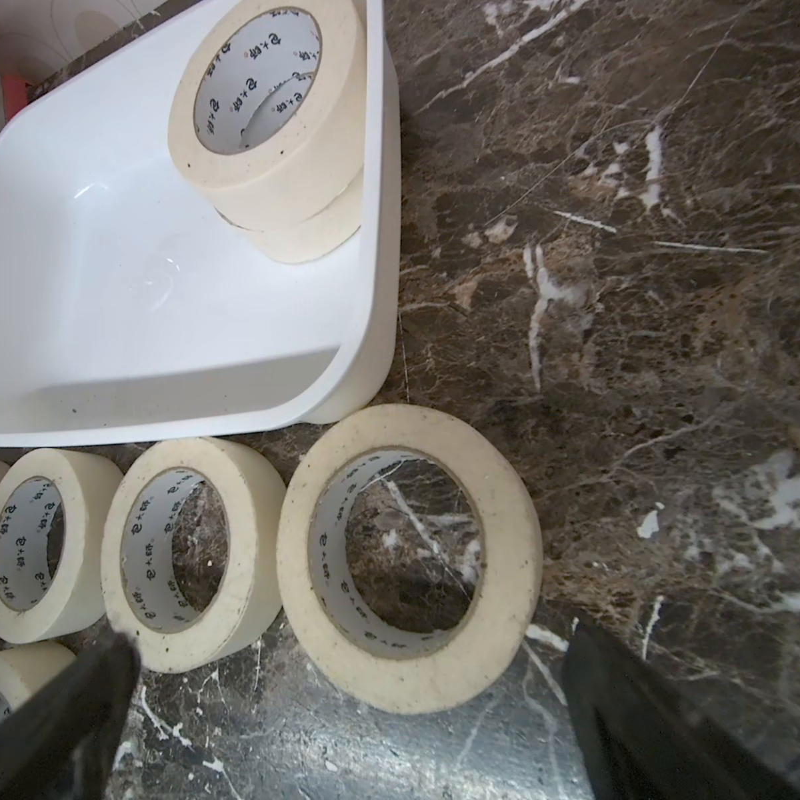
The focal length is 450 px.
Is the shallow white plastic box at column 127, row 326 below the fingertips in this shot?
no
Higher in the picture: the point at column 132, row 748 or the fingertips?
the fingertips
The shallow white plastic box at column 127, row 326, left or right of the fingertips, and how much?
left by 18.0 centimetres
